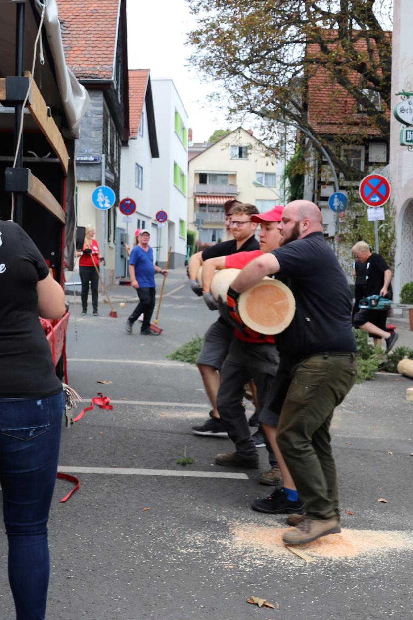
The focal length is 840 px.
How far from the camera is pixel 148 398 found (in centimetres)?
900

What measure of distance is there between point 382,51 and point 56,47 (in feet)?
61.5

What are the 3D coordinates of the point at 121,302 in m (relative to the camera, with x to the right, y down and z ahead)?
(-2.49, -0.22, 24.93)

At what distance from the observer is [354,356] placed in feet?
15.2

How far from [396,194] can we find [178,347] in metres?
7.66

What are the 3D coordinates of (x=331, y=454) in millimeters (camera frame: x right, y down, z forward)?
(696, 805, 4661)

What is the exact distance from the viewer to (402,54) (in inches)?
735

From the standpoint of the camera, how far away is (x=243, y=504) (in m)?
5.30

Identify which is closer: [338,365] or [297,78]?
[338,365]

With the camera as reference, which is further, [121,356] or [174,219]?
[174,219]

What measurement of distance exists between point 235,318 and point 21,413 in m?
2.42

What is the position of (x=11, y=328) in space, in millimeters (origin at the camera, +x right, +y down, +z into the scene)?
(-648, 60, 2804)

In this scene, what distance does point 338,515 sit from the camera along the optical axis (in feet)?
15.1

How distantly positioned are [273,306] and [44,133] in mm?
2274

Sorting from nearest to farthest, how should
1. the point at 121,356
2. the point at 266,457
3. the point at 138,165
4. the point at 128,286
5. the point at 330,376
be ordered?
the point at 330,376
the point at 266,457
the point at 121,356
the point at 128,286
the point at 138,165

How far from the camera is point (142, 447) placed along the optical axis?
6740 mm

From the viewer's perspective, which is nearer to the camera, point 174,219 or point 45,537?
point 45,537

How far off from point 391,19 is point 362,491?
19.9m

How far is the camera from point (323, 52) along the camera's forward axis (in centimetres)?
2393

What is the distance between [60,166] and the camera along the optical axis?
7.97m

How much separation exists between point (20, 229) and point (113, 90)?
3024 centimetres

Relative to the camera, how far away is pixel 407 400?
31.3ft

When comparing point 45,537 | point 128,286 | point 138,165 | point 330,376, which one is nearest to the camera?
point 45,537
